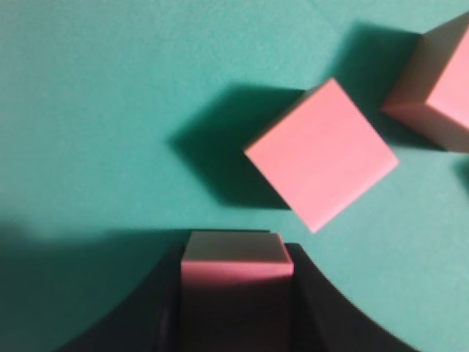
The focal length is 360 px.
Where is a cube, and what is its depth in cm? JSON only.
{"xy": [237, 274], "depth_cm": 9.6}
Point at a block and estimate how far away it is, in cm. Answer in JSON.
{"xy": [321, 155], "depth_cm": 9.6}
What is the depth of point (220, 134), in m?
0.125
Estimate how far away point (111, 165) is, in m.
0.125
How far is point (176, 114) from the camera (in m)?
0.124
